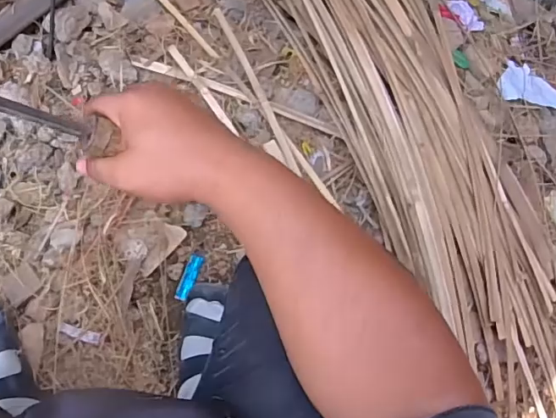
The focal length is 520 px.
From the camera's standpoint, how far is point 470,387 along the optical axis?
0.32 meters

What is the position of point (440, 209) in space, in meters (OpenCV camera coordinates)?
(0.275, -0.005, 0.844)

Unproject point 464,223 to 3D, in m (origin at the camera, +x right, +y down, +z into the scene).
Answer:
(0.319, 0.014, 0.838)

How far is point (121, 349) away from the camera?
2.211 ft

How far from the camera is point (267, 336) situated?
411mm

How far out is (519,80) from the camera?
1.00 meters

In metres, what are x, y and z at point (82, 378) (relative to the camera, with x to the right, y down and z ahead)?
(-0.259, 0.231, 0.643)

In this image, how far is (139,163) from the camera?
1.181ft

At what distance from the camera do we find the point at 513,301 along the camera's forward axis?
83.2 cm

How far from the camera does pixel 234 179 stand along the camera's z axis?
0.35m

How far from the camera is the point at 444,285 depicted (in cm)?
83.2

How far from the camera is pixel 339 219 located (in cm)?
33.9
